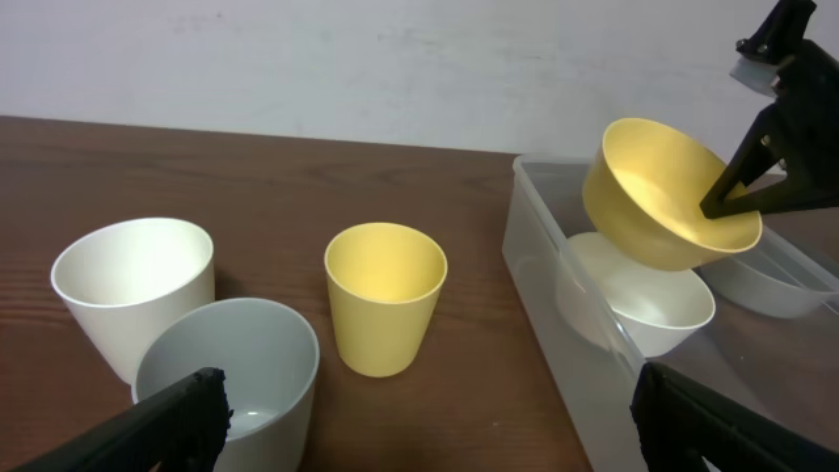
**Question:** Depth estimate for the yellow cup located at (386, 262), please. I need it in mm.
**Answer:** 302 millimeters, roughly.

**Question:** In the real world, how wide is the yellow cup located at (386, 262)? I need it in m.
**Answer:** Close to 0.063 meters.

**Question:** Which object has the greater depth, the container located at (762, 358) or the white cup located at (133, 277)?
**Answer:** That would be the container.

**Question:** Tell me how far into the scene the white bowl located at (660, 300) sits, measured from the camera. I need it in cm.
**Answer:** I'd estimate 35.3 centimeters.

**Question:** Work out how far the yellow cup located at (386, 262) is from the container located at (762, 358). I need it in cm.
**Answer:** It comes to 32.9 centimeters.

